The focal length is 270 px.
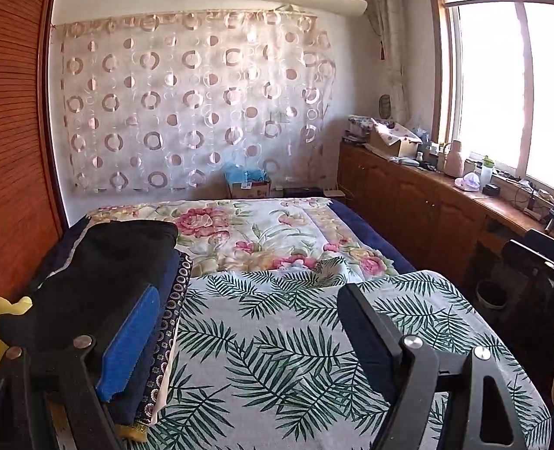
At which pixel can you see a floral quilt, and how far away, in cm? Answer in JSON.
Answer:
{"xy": [254, 231], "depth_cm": 116.5}

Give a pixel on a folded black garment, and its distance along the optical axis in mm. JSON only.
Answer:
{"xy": [110, 269], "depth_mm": 263}

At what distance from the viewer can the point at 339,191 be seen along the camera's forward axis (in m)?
2.260

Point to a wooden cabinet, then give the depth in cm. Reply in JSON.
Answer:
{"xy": [427, 205], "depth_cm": 137.1}

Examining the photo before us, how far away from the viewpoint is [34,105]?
65.1 cm

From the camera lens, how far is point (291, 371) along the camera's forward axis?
0.285 metres

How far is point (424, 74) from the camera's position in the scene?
1.565 metres

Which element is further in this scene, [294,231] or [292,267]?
[294,231]

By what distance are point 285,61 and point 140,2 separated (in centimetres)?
121.7

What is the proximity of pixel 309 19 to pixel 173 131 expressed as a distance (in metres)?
1.397

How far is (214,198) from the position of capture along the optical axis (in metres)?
2.051

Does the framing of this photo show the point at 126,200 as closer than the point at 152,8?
No

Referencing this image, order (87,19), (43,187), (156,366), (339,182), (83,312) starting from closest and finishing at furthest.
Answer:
(83,312) < (156,366) < (43,187) < (87,19) < (339,182)

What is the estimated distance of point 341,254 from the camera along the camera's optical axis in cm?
102.9

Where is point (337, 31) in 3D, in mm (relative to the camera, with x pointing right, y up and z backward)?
(550, 1582, -1742)

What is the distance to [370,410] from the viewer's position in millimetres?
232

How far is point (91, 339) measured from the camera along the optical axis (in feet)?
0.214

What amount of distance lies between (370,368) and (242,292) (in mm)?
709

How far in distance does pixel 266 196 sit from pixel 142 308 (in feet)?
5.991

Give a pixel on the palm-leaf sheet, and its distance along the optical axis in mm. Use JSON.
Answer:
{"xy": [279, 353], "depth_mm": 312}

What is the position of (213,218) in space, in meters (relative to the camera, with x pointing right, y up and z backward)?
(-0.299, 0.033, -1.246)
